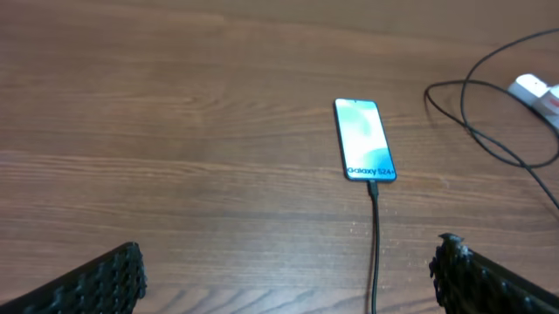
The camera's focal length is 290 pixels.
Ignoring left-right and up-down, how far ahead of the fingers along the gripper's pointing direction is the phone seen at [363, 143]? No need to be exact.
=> 13 inches ahead.
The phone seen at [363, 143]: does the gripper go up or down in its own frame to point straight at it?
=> Go down.
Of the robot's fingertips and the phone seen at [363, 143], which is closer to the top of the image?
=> The phone seen at [363, 143] is closer to the top edge than the robot's fingertips.
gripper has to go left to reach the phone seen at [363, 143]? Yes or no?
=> No
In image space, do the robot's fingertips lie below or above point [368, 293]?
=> The robot's fingertips appear above point [368, 293] in the photo.
